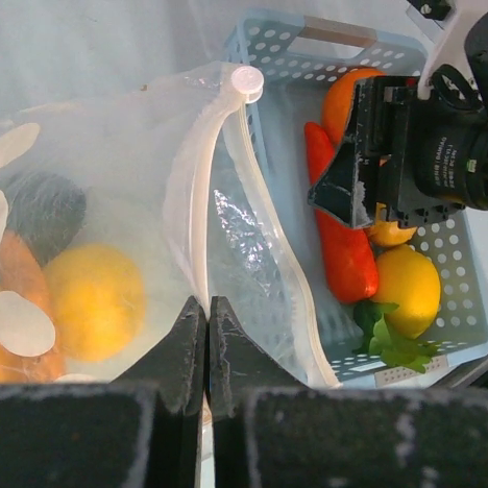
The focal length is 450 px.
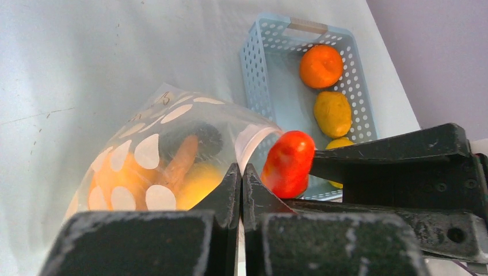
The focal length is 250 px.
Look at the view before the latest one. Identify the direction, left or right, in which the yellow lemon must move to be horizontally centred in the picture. left
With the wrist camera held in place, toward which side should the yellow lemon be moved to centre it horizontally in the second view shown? left
